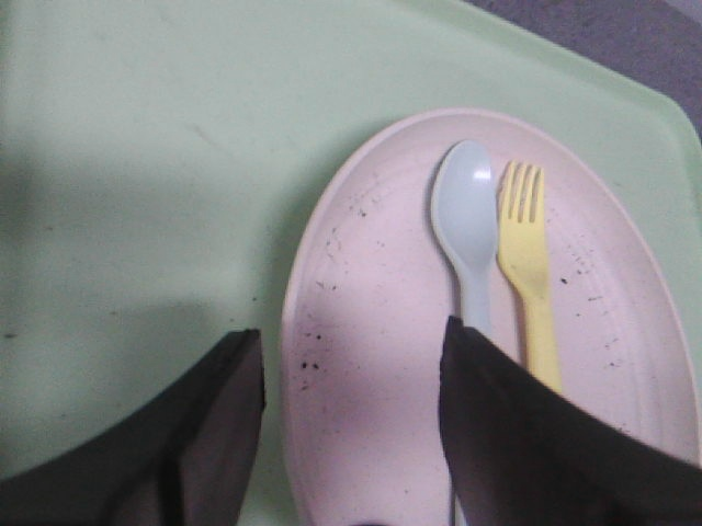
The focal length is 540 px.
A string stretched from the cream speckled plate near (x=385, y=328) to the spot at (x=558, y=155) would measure 0.118 meters.
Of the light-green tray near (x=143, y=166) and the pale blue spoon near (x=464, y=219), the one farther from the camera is the pale blue spoon.
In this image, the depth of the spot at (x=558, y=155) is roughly 0.244 meters.
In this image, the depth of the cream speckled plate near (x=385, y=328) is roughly 0.195 meters.
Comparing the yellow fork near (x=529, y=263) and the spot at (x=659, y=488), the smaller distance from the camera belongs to the spot at (x=659, y=488).
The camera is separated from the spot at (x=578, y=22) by 0.335 meters.
